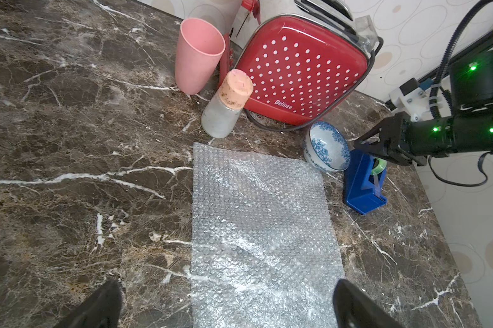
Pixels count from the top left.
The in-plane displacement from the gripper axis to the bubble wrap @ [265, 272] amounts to 65 mm to the right and 210 mm down.
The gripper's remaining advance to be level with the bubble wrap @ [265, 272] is 180 mm.
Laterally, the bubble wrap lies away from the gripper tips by 65 mm to the right.
